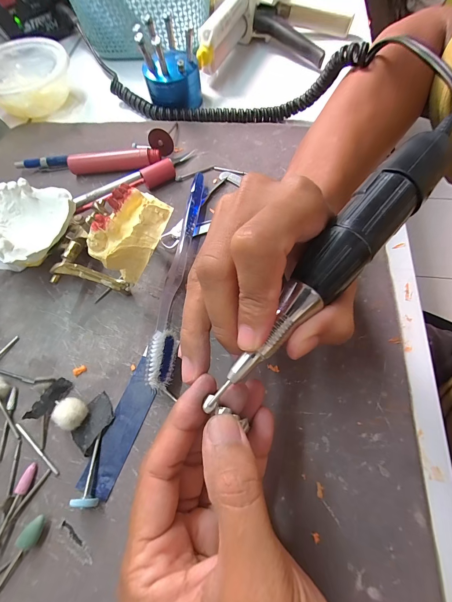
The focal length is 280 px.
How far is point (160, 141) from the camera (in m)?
0.275
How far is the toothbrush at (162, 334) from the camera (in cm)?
21.9
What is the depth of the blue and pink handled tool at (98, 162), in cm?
27.6
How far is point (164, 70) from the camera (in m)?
0.265
